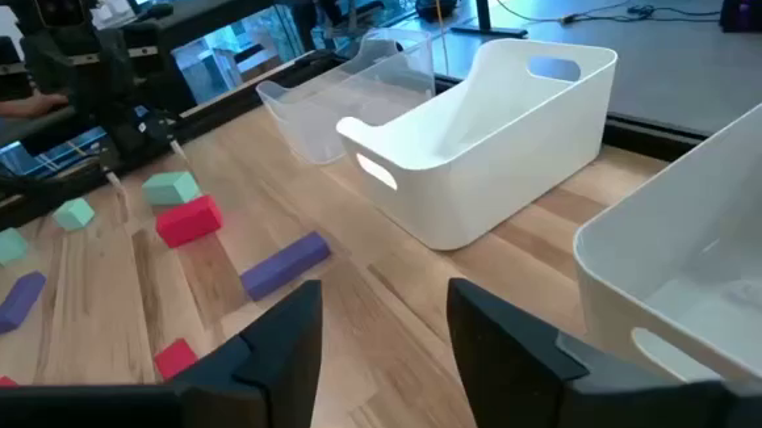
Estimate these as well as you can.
In a depth map coloured red for near and blue for far, would the teal block at (7,247) be bluer than the purple block at (305,254)?
Answer:
yes
Of right or left, which half of the picture lacks the red block at (191,219)?
Answer:
right
Which horizontal direction in the camera image points from the purple block at (305,254) toward the teal block at (7,247): left or right?
Answer:
left
Would moving the teal block at (7,247) a bit to the left, as the camera sees it, bring it sideways closer to the purple block at (305,254)?
Answer:
no
Placing a thin print of this photo face down on a lightbox and looking down through the paper, which side would the red block at (191,219) appear on: right or left?
Answer:
right
